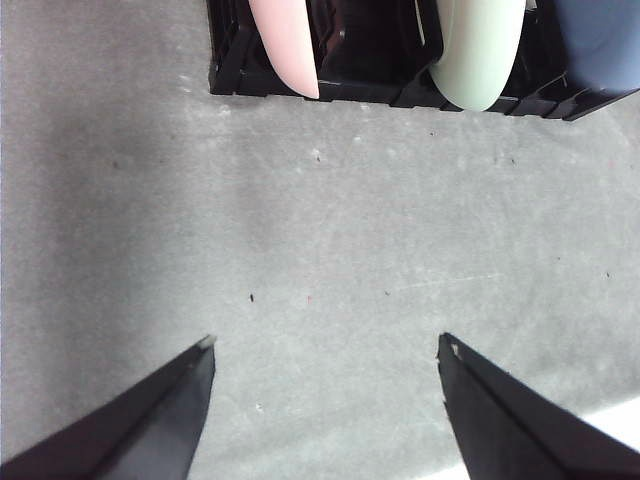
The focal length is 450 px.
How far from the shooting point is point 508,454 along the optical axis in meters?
0.084

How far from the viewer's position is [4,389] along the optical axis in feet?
0.819

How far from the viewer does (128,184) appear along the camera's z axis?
0.974 ft

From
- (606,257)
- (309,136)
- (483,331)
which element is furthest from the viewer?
(606,257)

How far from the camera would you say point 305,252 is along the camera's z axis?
1.123 ft

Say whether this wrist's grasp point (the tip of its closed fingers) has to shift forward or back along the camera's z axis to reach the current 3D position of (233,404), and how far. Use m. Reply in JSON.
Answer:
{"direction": "forward", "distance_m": 0.177}

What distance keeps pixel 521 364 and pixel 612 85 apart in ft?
0.834

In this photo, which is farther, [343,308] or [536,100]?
[536,100]

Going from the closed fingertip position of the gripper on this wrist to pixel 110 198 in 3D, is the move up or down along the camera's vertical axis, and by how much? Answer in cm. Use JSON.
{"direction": "up", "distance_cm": 5.7}

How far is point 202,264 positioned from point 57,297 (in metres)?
0.086

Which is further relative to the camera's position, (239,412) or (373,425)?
(373,425)

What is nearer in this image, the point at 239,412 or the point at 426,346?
the point at 239,412

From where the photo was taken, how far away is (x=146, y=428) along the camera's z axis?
86 mm

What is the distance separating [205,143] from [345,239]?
127mm

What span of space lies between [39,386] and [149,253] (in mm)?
96

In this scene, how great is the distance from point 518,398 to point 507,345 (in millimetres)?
353

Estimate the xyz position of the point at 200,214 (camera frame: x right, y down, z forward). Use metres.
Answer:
(-0.088, -0.018, 0.313)

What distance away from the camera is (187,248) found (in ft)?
1.003

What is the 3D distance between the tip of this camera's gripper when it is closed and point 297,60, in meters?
0.183

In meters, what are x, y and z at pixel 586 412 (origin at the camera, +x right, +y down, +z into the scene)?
(0.248, 0.165, 0.438)

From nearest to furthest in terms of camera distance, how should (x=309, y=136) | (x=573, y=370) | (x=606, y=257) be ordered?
(x=309, y=136) → (x=573, y=370) → (x=606, y=257)

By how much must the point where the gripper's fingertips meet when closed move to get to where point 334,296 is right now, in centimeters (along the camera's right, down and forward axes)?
(0.4, 1.3, 22.3)

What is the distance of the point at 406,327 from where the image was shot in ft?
1.209

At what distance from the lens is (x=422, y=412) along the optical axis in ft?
1.183

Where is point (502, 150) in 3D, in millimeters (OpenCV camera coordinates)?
(174, -90, 453)

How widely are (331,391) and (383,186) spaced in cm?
17.0

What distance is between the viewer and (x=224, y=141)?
331 millimetres
